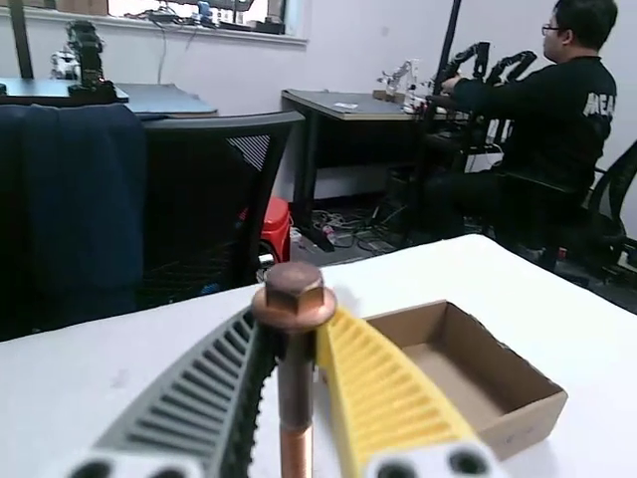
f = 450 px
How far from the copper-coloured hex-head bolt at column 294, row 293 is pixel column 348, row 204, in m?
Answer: about 2.508 metres
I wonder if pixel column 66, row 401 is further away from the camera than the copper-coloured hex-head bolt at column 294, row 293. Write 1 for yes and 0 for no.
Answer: 1
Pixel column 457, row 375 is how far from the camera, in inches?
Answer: about 17.4 inches
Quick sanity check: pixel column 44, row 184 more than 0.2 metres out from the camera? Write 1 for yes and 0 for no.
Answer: 1
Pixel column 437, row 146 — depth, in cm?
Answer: about 206.1 centimetres
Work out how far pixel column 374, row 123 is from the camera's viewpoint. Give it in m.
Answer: about 2.410 metres
